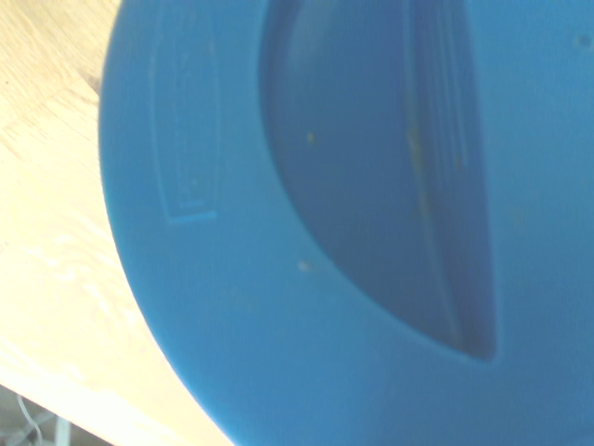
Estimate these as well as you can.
The estimated depth of point column 1, row 229 from the camera is 357 millimetres.
Judging by eye, point column 52, row 271 is 384 millimetres from the camera.
When point column 147, row 352 and point column 70, row 38 are compared by distance to the camera, the closer is point column 70, row 38.
Of point column 37, row 262 and point column 95, row 378, the camera is closer to point column 37, row 262.
Judging by eye, point column 45, row 396 is 454 millimetres from the camera.
A straight line from point column 45, row 396 to point column 95, row 378 would be 41 millimetres long.
